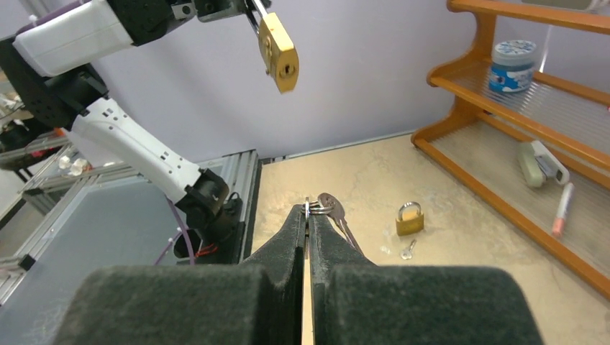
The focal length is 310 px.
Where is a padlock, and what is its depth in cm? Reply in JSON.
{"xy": [409, 221], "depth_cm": 52.7}
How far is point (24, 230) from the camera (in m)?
2.263
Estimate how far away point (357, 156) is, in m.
0.753
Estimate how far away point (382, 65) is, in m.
0.727
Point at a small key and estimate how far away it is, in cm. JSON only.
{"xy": [407, 251], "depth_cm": 52.5}
